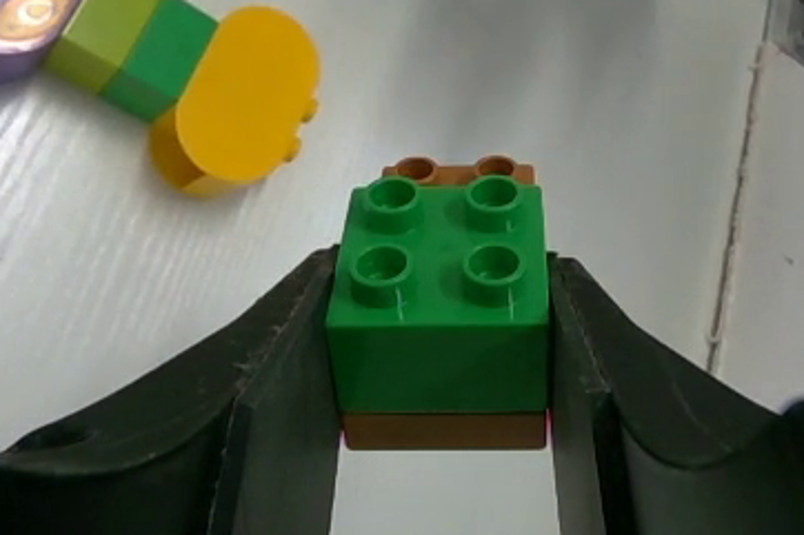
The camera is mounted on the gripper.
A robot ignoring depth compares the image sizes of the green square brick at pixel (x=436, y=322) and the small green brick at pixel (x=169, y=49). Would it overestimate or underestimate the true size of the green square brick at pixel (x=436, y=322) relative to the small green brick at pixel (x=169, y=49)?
Overestimate.
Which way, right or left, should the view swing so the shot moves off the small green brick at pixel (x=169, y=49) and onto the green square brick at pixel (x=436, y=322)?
Right.
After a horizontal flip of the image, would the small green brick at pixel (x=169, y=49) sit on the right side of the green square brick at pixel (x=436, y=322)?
Yes.
